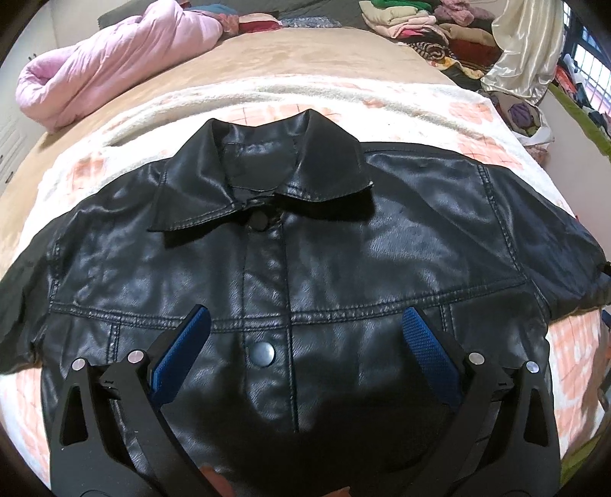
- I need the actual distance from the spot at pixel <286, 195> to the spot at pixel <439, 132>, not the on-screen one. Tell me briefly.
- Approximately 27.4 centimeters.
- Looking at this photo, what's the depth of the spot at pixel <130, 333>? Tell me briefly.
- Looks like 12.8 centimeters.
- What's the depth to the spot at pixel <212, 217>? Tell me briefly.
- About 17.1 centimeters.
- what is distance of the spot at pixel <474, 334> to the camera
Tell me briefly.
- Approximately 12.2 centimeters.
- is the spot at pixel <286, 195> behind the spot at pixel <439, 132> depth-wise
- no
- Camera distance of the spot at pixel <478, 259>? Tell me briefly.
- Depth: 14.8 centimeters.
